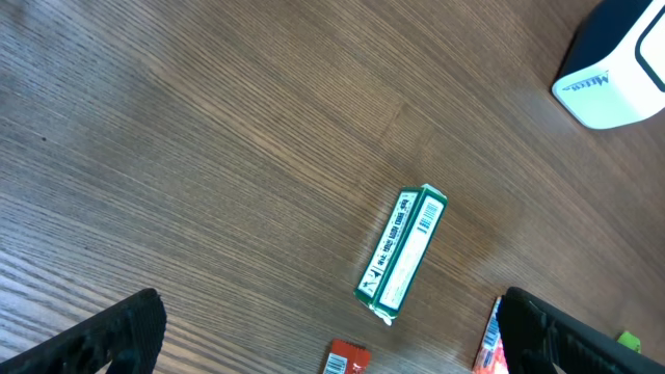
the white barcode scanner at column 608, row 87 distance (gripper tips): 14.0 inches
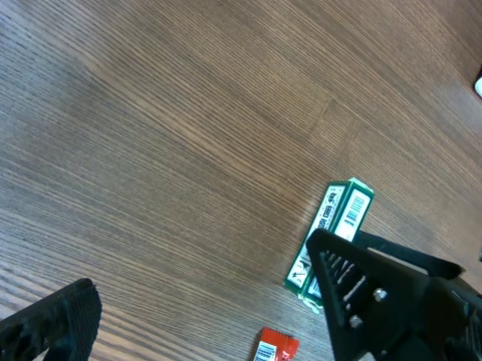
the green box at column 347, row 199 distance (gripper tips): 6.4 inches
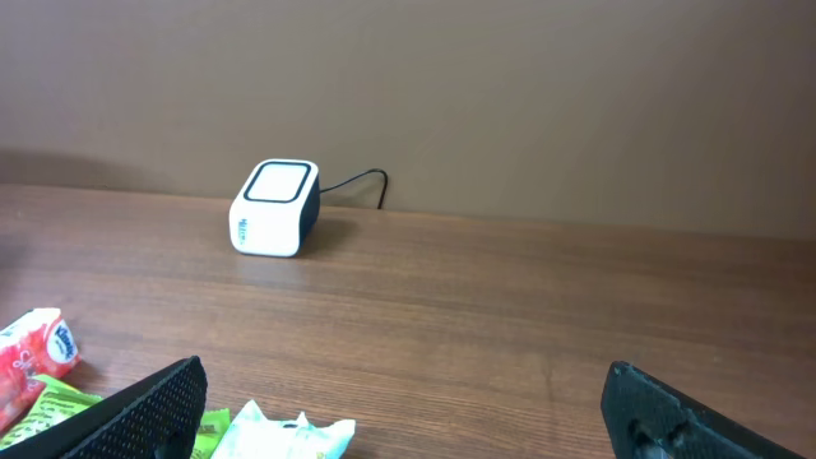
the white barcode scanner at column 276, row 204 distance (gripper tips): 16.9 inches
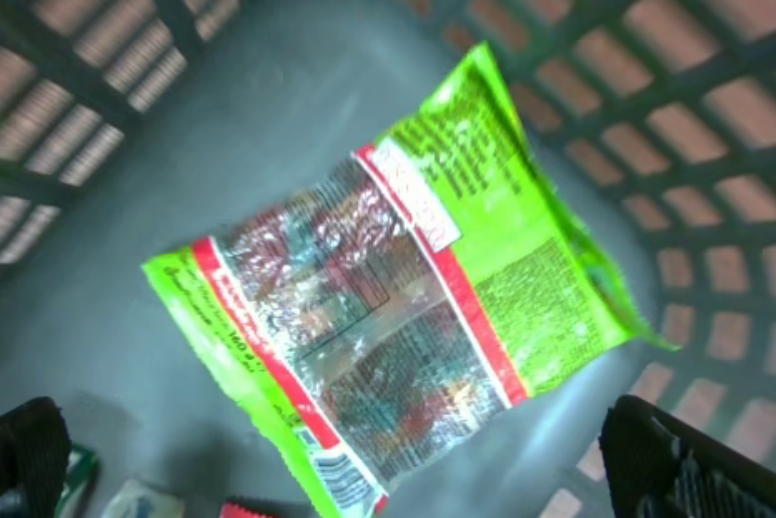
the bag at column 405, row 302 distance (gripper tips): 5.3 inches
